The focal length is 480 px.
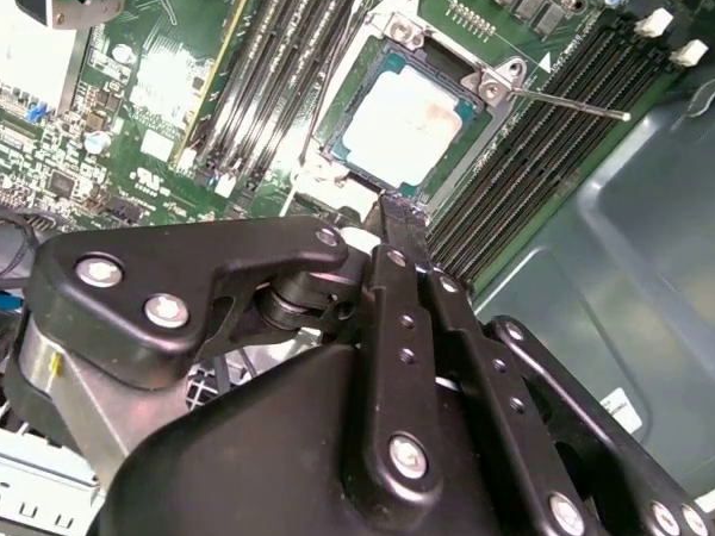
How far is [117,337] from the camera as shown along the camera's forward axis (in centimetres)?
6.4

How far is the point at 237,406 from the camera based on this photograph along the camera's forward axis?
0.066m

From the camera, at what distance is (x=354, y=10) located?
7.47 inches

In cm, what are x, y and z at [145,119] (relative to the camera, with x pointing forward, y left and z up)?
(21.8, 9.9, 6.9)

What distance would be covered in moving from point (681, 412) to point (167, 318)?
149mm

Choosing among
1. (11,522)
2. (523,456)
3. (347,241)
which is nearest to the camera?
(523,456)

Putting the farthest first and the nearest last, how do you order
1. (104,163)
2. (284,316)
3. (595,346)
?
(104,163)
(595,346)
(284,316)

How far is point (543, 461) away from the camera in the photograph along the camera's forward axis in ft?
0.241

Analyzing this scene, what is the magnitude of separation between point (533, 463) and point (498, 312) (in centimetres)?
18.3

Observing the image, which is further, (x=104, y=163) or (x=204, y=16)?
(x=104, y=163)

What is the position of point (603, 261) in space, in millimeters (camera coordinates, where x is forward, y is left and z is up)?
(198, -103, 3)

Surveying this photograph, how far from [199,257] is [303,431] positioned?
0.037 meters

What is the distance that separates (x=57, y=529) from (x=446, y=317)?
0.275 metres

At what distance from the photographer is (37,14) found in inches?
5.30

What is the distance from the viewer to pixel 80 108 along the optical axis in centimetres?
21.6

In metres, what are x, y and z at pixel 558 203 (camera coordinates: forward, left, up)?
(0.235, -0.100, 0.032)

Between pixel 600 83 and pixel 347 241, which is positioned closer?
pixel 347 241

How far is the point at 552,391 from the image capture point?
0.348ft

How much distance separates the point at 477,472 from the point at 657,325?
0.121 meters

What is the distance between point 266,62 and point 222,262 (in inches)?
5.65

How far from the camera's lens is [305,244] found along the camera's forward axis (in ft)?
0.350

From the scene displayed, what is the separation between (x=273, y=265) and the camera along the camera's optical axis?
3.81 inches

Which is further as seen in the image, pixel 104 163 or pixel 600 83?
pixel 104 163
